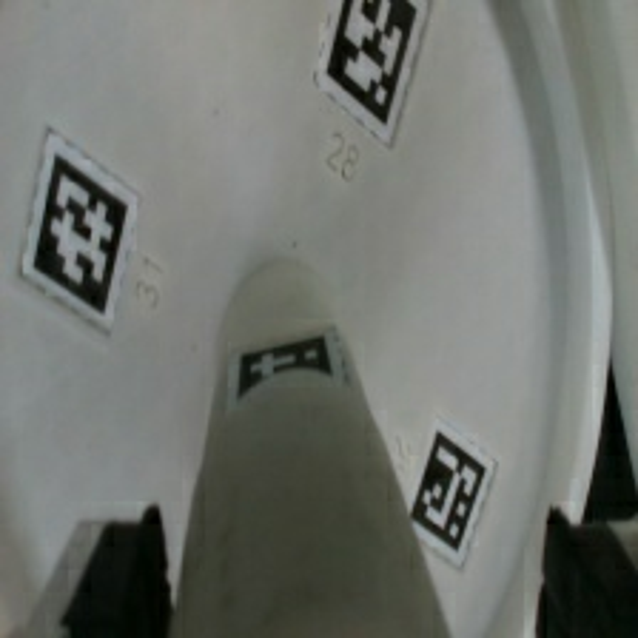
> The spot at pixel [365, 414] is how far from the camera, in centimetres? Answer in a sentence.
The spot at pixel [365, 414] has a depth from the camera of 8.4 centimetres.
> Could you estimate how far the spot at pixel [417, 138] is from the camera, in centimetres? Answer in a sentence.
The spot at pixel [417, 138] is at a depth of 13.6 centimetres.
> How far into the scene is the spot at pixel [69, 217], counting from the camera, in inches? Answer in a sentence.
In this image, the depth of the spot at pixel [69, 217] is roughly 5.0 inches.
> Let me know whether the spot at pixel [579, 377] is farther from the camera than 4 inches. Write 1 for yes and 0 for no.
1
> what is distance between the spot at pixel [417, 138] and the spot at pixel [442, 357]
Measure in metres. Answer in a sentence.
The Euclidean distance from the spot at pixel [417, 138] to the spot at pixel [442, 357] measures 0.042 metres.
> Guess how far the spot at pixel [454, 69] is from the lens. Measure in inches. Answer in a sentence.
The spot at pixel [454, 69] appears at a camera distance of 5.3 inches.
